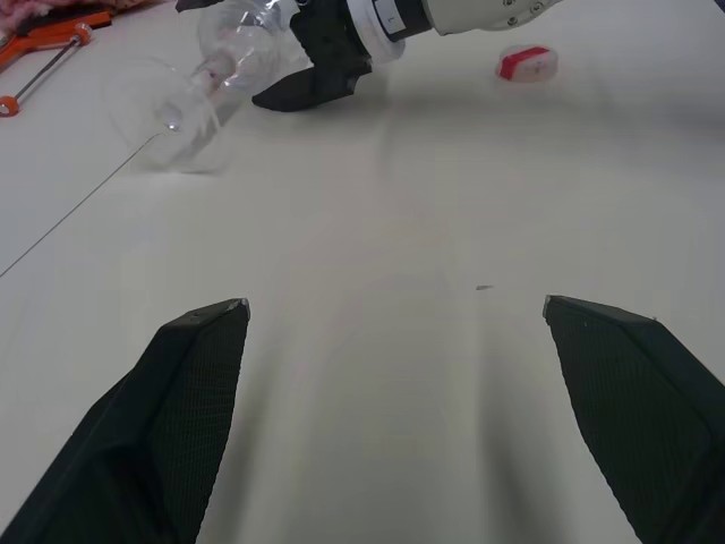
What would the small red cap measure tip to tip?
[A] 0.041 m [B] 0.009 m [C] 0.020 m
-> A
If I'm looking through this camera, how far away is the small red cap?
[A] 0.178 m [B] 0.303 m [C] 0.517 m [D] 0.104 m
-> B
